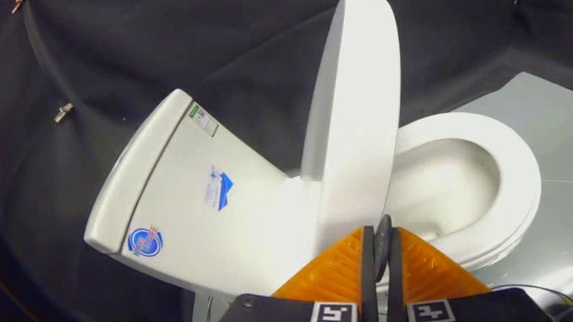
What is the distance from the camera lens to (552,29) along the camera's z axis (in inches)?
20.43

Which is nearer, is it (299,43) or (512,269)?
(512,269)

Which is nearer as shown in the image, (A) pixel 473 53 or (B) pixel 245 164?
(B) pixel 245 164

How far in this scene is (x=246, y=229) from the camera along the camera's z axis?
1.603 feet

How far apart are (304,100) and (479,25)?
0.78 m

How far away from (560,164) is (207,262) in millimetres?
981

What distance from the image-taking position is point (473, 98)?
0.96 meters

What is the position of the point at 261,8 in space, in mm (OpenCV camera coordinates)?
(-113, -514, 710)

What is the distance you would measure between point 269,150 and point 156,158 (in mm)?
854

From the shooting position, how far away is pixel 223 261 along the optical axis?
0.41m

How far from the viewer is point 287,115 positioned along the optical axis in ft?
3.51

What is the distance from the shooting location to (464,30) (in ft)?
2.40

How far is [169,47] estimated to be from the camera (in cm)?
80.5

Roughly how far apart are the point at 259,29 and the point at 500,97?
101.6 cm

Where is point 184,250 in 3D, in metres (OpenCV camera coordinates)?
(-0.163, 0.154, 0.360)

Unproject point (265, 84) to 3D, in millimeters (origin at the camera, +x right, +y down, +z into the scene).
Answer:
(-87, -306, 942)

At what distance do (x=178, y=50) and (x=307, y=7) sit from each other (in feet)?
1.56

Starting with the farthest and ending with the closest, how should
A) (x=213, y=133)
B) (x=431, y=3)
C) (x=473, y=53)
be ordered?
(x=473, y=53)
(x=431, y=3)
(x=213, y=133)

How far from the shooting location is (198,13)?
2.340 feet

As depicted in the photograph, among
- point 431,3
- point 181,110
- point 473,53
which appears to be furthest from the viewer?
point 473,53

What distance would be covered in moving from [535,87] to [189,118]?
49.43 inches

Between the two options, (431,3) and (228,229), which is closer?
(228,229)

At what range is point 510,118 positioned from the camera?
0.76m
